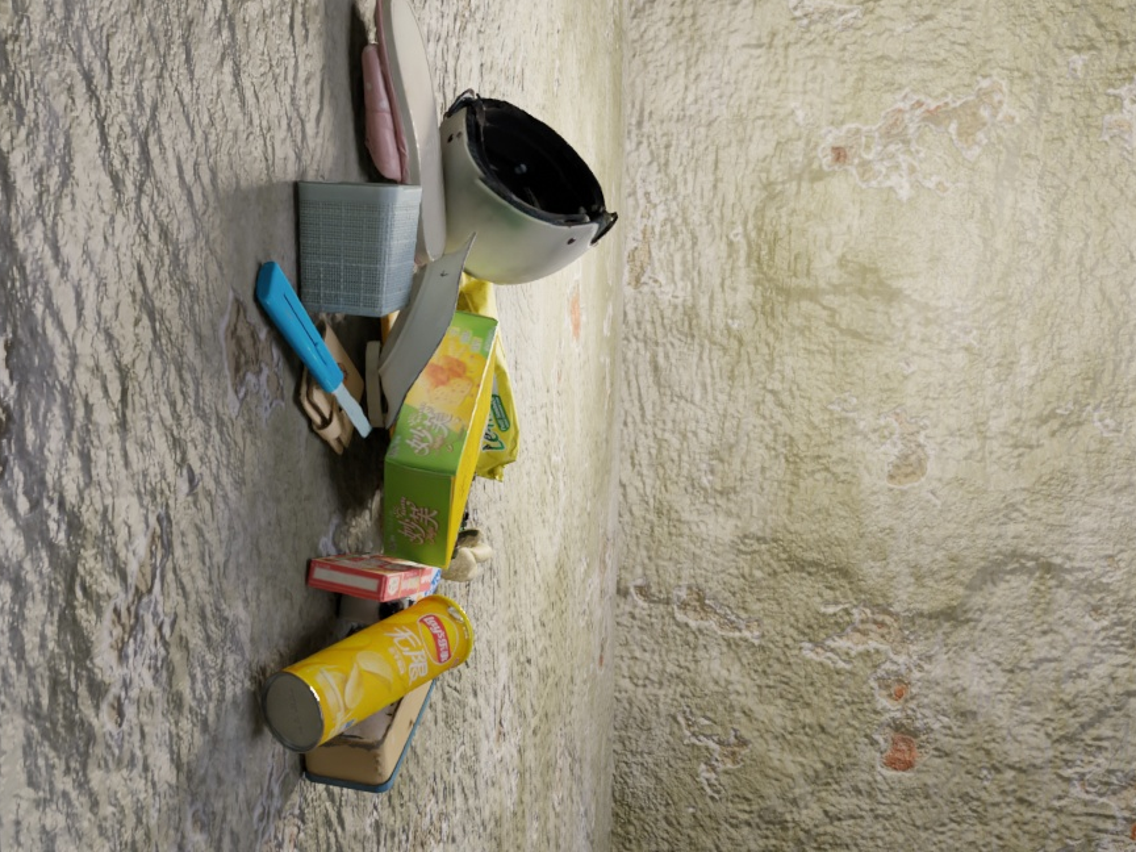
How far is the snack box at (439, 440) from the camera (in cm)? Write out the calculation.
Edges: (469, 313), (407, 560)
Physical size: about 25.2 cm
Size in pixels = sqrt((469 - 407)^2 + (560 - 313)^2) = 255 px
Focal length: about 1210 px
Distance = focal length * physical size / size in pixels = 1210 * 25.2 / 255 = 119.6 cm
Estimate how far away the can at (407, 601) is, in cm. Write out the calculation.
Edges: (378, 618), (440, 570)
Physical size: about 8.3 cm
Size in pixels = sqrt((440 - 378)^2 + (618 - 570)^2) = 78 px
Distance = focal length * physical size / size in pixels = 1210 * 8.3 / 78 = 128.8 cm
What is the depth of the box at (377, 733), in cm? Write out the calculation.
Edges: (301, 764), (433, 687)
Physical size: about 14.4 cm
Size in pixels = sqrt((433 - 301)^2 + (764 - 687)^2) = 153 px
Distance = focal length * physical size / size in pixels = 1210 * 14.4 / 153 = 113.9 cm
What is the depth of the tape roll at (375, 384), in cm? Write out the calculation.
Edges: (370, 340), (378, 428)
Physical size: about 8.6 cm
Size in pixels = sqrt((378 - 370)^2 + (428 - 340)^2) = 88 px
Distance = focal length * physical size / size in pixels = 1210 * 8.6 / 88 = 118.2 cm
